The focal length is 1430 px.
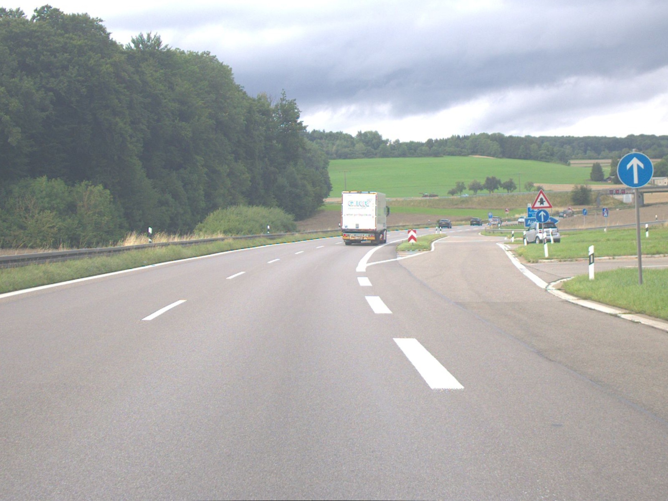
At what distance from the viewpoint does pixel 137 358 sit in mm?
15979

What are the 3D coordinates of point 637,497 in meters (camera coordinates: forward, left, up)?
(8.07, -1.70, -1.38)

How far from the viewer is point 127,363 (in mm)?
15373

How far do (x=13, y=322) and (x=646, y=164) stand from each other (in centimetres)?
1449

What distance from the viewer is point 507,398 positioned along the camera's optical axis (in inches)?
499

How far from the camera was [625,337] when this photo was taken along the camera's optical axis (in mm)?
19275

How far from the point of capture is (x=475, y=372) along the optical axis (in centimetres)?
1486

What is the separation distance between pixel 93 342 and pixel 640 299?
12352 millimetres

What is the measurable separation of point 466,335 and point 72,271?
64.7 ft

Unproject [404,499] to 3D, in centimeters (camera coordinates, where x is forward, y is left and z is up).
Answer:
(801, -39, -138)

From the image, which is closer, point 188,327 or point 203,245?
point 188,327

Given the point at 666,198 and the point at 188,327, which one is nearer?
the point at 188,327

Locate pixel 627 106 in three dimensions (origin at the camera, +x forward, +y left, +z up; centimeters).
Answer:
(2947, -602, 294)

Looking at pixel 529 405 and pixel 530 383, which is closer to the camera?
pixel 529 405

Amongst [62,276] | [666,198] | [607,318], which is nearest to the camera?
[607,318]

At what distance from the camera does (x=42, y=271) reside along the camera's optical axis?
113 feet

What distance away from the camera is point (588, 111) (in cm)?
3007

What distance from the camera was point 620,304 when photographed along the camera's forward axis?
1074 inches

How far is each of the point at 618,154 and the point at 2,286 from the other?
1323 centimetres

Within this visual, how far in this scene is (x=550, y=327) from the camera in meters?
21.4

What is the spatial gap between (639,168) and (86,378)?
18.6 metres

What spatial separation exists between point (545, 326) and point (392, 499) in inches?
551

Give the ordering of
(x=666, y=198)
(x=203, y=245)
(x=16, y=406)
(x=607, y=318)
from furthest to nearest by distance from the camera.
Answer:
(x=203, y=245) → (x=666, y=198) → (x=607, y=318) → (x=16, y=406)
